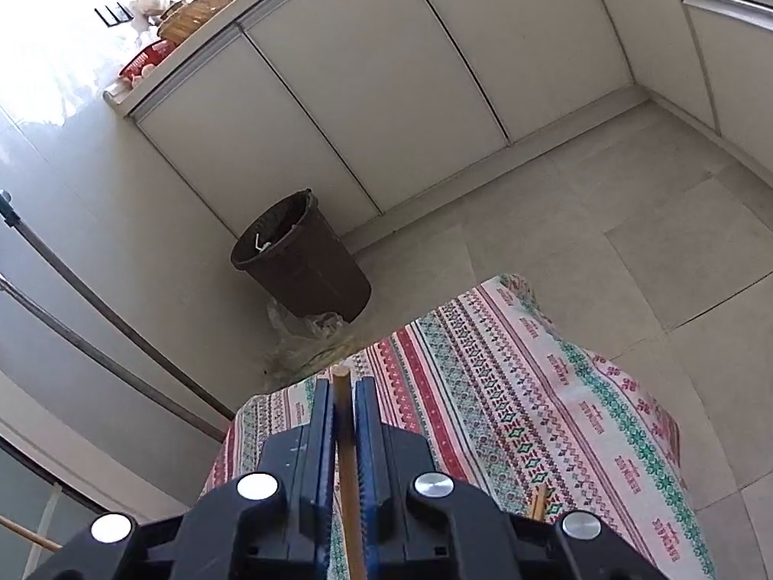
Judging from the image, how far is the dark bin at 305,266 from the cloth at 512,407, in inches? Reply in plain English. Estimated: 28 inches.
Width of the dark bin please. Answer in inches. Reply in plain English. Close to 8 inches.
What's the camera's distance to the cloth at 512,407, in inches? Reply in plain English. Approximately 17 inches.
